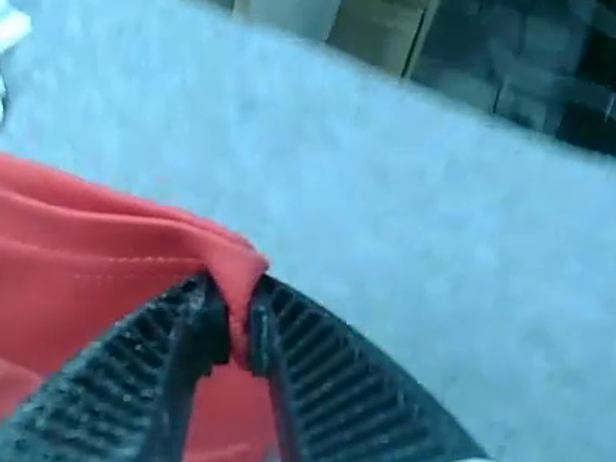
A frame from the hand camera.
What is the direct line distance between the spot at pixel (424,205) and the spot at pixel (394,104), in centimetres? Leave out the unit. 8
What's the depth of the spot at pixel (262,228) in this frame, in centimetres? Leave out the unit. 42
Based on this photo, what's the distance between the spot at pixel (493,11) and the spot at pixel (262,228), in centimetres? Leave out the unit. 114
Next: depth of the spot at pixel (493,11) minus depth of the spot at pixel (286,425). (in centimetres) Leave out the unit. 129
